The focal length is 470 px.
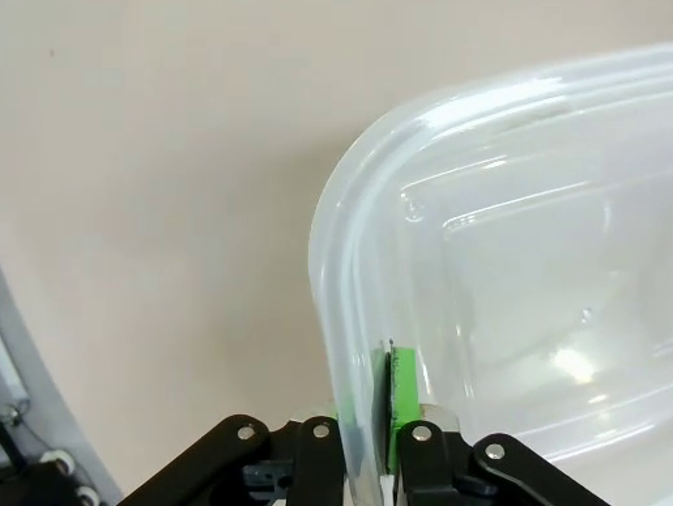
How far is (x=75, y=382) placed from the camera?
0.735ft

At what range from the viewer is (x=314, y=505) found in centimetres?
8.4

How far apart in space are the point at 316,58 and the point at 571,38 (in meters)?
0.116

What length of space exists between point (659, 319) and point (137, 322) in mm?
265

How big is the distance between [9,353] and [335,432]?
1344 millimetres

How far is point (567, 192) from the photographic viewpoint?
196mm

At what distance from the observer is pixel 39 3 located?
7.32 inches

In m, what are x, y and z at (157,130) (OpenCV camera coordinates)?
(-0.080, -0.055, 0.197)

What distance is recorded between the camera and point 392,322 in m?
0.209

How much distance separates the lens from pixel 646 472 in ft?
0.738

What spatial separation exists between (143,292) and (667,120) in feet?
0.875

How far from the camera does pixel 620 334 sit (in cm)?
20.8

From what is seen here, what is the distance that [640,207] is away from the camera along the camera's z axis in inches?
7.69

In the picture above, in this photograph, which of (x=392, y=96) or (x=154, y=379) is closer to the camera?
(x=392, y=96)

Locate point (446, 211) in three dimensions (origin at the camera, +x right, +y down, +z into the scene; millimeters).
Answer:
(47, -18, 199)

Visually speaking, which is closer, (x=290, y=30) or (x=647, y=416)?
(x=290, y=30)

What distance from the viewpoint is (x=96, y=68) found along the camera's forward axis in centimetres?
19.2

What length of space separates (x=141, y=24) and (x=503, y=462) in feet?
0.719

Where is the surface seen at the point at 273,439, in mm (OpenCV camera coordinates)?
(-16, 45, 109)

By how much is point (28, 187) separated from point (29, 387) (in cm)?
120.1

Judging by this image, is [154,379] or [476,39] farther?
[154,379]
